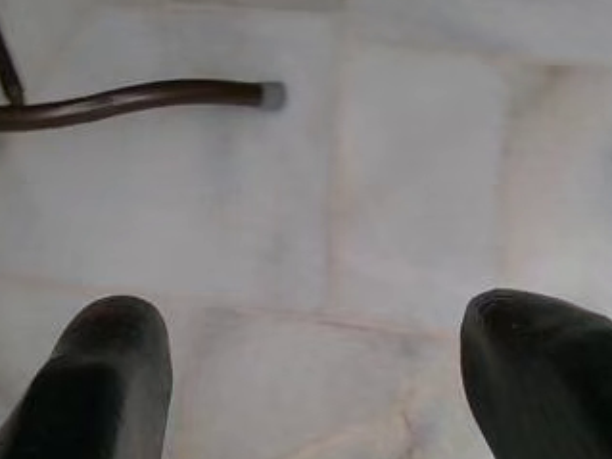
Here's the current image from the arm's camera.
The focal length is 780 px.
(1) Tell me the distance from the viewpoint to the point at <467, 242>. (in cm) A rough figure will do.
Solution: ~68 centimeters
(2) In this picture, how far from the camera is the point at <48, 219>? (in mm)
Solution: ~746 millimeters
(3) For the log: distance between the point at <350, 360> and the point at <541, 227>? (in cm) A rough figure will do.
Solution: ~20 centimeters
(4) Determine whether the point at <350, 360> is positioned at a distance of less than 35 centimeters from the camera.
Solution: no
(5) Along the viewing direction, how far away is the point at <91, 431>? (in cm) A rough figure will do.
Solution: ~6 centimeters
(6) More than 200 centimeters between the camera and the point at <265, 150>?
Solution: no
